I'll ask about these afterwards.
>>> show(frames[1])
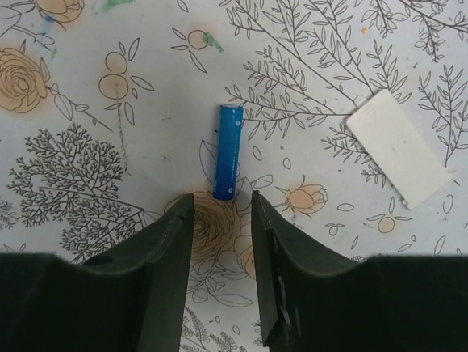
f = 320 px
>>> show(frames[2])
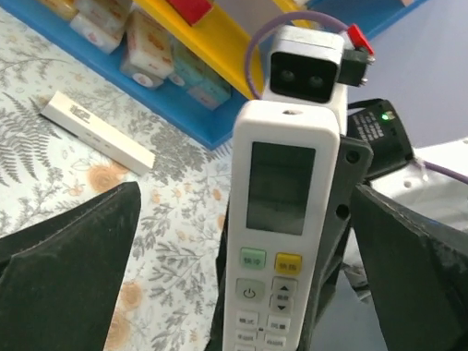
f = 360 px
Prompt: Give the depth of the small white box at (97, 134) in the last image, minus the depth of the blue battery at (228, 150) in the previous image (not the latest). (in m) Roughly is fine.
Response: 0.31

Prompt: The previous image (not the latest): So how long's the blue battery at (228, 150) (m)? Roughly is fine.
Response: 0.04

